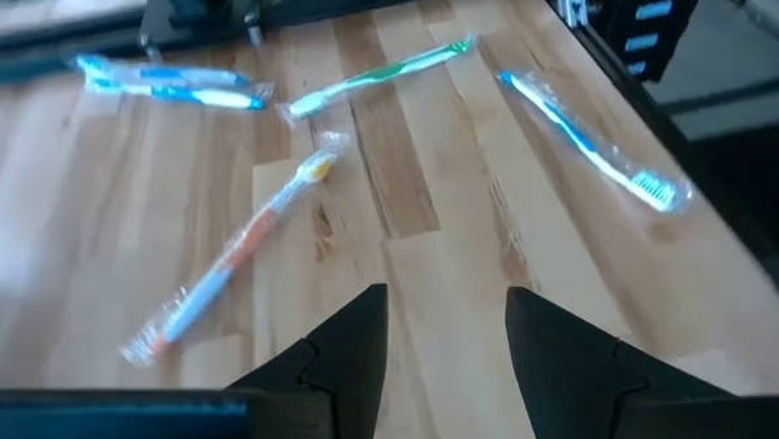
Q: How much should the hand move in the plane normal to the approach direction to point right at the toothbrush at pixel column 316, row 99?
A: left: 9.3cm, up: 4.4cm
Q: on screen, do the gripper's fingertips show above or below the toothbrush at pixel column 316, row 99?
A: below
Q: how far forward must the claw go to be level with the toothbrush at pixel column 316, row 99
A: 29.0cm
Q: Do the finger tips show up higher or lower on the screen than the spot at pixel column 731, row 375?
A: higher
